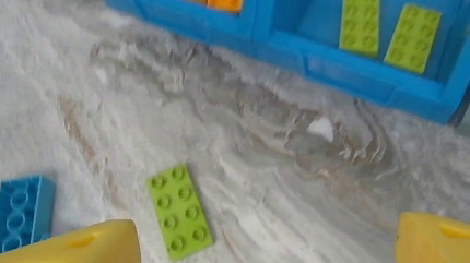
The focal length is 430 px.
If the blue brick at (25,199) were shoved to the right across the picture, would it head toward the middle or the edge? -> The middle
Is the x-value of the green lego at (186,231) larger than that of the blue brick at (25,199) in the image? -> Yes
